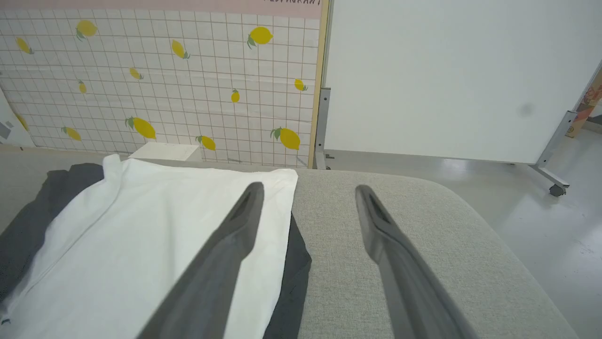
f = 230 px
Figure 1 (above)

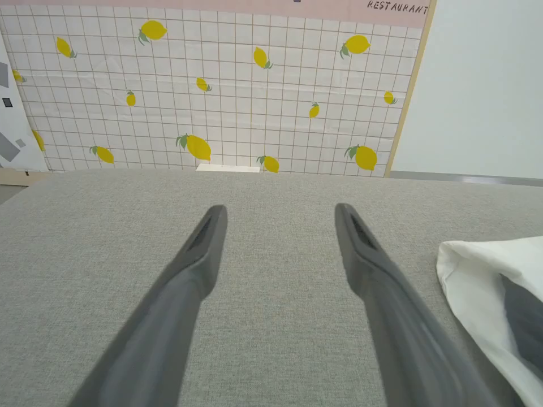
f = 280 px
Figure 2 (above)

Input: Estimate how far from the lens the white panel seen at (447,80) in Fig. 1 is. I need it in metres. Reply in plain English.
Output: The depth of the white panel seen at (447,80) in Fig. 1 is 0.940 metres.
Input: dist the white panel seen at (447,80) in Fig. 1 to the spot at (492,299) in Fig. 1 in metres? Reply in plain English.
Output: A straight line from the white panel seen at (447,80) in Fig. 1 to the spot at (492,299) in Fig. 1 would be 0.944 metres long.
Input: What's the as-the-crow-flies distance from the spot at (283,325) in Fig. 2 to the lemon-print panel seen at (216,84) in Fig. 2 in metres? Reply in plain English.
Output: The spot at (283,325) in Fig. 2 and the lemon-print panel seen at (216,84) in Fig. 2 sit about 0.811 metres from each other.
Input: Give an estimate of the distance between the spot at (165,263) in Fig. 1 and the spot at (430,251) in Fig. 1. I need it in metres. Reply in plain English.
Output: In the real scene, the spot at (165,263) in Fig. 1 and the spot at (430,251) in Fig. 1 are separated by 0.317 metres, point to point.
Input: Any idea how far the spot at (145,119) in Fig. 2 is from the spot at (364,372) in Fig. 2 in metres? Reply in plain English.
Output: The Euclidean distance from the spot at (145,119) in Fig. 2 to the spot at (364,372) in Fig. 2 measures 0.963 metres.
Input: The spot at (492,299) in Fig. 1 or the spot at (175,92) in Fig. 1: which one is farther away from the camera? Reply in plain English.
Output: For the spot at (492,299) in Fig. 1 versus the spot at (175,92) in Fig. 1, the deeper object is the spot at (175,92) in Fig. 1.
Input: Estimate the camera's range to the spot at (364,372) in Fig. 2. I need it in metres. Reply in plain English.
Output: From the look of it, the spot at (364,372) in Fig. 2 is 0.209 metres from the camera.
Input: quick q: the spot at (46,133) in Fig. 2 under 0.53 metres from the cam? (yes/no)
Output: no
